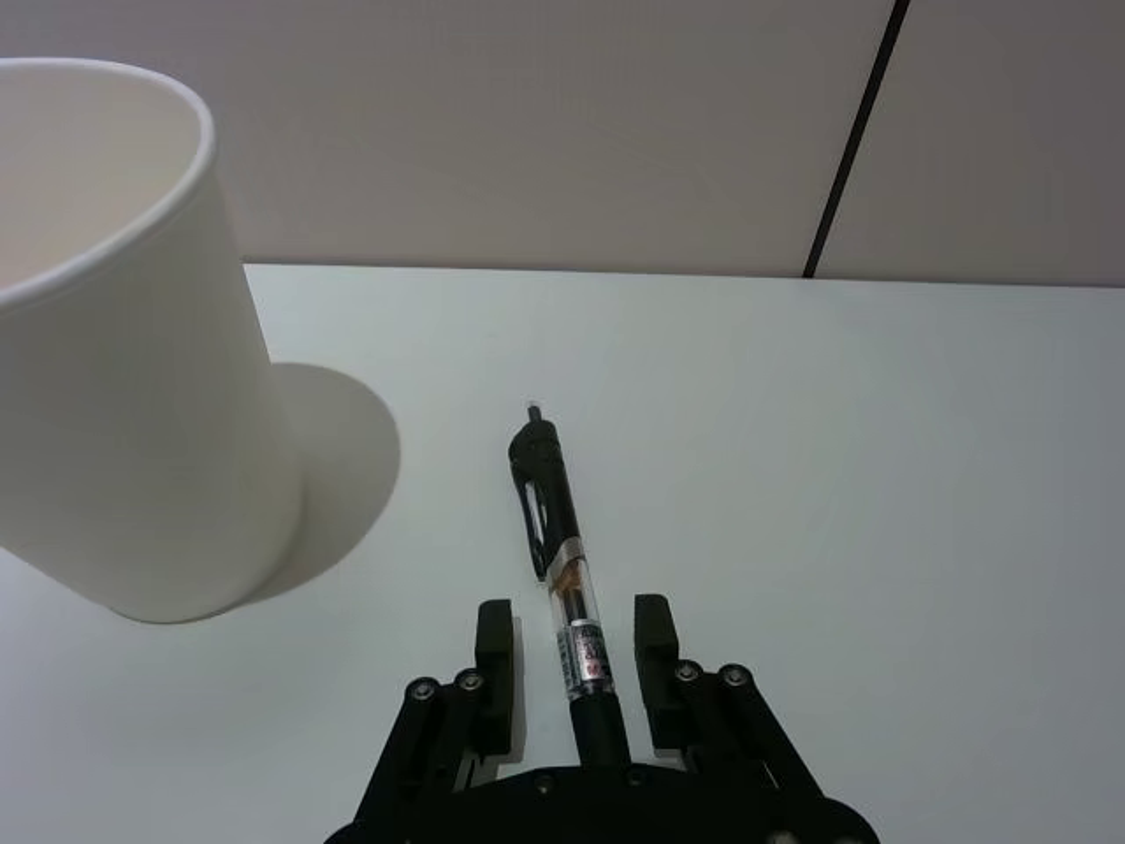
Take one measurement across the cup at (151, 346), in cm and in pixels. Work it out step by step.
True span ~ 13.2 cm
Opposite edges: (151, 72), (151, 619)
Span in the image = 619 - 72 = 547 px
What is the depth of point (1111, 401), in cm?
24.2
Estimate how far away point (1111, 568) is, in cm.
20.3
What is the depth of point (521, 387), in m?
0.243
